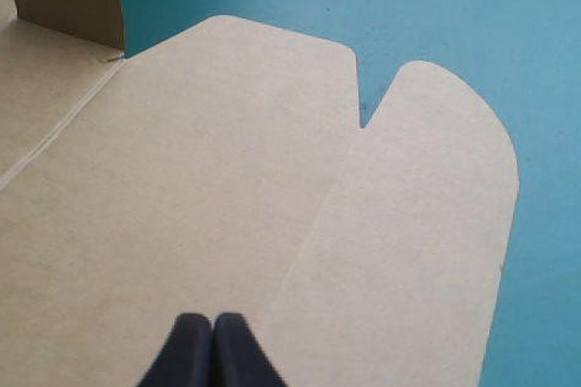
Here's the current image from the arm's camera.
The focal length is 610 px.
Distance from the fingertips to the lid at column 179, row 200: 10 inches.
